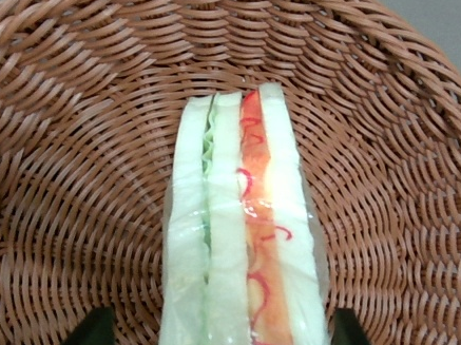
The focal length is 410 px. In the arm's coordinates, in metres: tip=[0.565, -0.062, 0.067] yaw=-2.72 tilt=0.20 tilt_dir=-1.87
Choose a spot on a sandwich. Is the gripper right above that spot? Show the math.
Sandwich: at (237, 269)
Where the gripper would land: (226, 320)
Error right in the image ≈ 0.002 m
Error up in the image ≈ 0.028 m
Image right, in the arm's axes = (cos(yaw), sin(yaw)) = (cos(-2.72), sin(-2.72)) = (-0.912, -0.409)
Image up, in the arm's axes = (-sin(yaw), cos(yaw)) = (0.409, -0.912)
Move = error right · image right + error up · image up = 0.002 · (-0.912, -0.409) + 0.028 · (0.409, -0.912) = (0.010, -0.026) m
New position = tip + move = (0.565, -0.062) + (0.010, -0.026) = (0.575, -0.088) m
Distance to move = √(0.010² + (-0.026)²) = 0.028 m
Lined up (within 0.02 m)? 0.028 ≥ 0.02, so no
